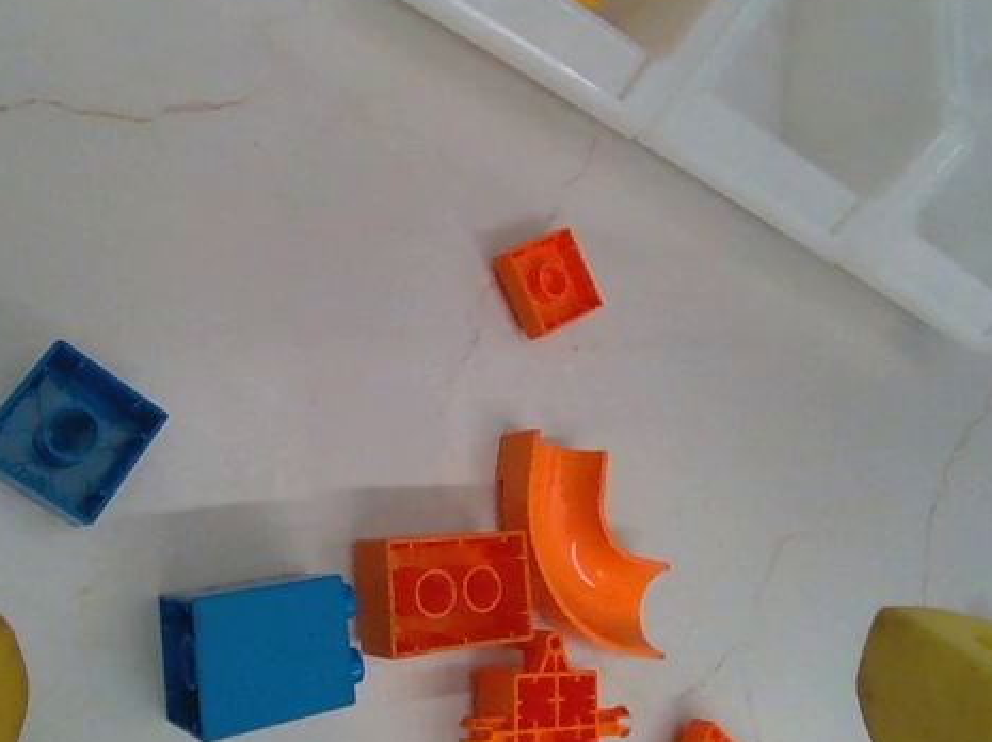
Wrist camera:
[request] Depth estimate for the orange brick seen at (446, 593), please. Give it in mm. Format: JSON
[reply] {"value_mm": 237}
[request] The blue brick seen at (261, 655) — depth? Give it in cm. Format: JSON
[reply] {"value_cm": 19.6}
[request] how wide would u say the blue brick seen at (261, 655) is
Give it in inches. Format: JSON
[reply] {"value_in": 1.3}
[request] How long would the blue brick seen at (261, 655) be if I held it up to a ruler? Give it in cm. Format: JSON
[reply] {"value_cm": 4.8}
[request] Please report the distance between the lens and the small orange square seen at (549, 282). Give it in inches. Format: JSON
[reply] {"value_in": 11.8}
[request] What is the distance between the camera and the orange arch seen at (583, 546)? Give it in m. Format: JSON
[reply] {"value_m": 0.275}
